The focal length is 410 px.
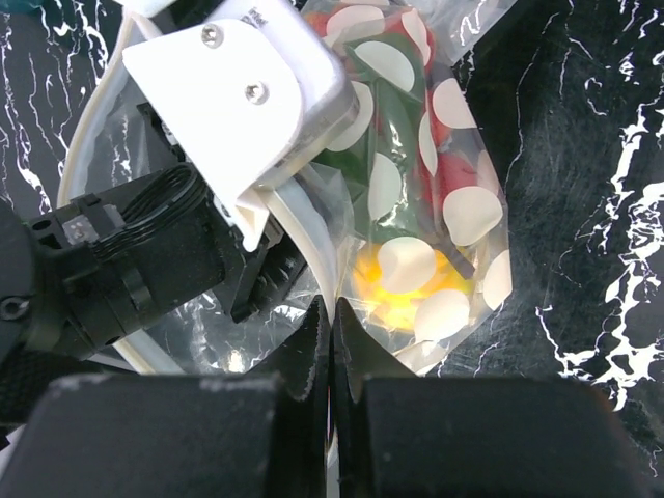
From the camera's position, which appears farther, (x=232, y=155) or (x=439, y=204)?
(x=439, y=204)

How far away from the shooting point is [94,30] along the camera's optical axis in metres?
0.324

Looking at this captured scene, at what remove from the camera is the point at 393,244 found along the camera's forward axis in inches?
6.99

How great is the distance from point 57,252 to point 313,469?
0.121m

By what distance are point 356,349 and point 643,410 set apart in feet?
0.973

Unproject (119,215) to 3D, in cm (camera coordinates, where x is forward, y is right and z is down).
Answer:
(15.1, -8.1, -1.4)

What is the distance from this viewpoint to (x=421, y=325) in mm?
193

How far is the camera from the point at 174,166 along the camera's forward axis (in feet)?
0.529

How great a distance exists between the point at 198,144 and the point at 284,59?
0.101ft

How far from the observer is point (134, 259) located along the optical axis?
0.148 meters

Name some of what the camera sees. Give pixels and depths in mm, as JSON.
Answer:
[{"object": "bag", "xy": [425, 187], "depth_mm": 178}]

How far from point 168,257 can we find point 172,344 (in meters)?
0.296

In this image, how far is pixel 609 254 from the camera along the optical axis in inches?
10.14

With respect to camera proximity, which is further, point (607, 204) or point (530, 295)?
point (530, 295)

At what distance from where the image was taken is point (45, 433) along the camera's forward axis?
0.031 m

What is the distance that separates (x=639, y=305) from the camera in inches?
10.29

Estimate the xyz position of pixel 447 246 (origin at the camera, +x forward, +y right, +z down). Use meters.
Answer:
(0.183, 0.050, -0.003)

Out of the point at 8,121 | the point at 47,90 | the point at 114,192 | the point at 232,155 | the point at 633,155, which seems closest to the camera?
the point at 232,155
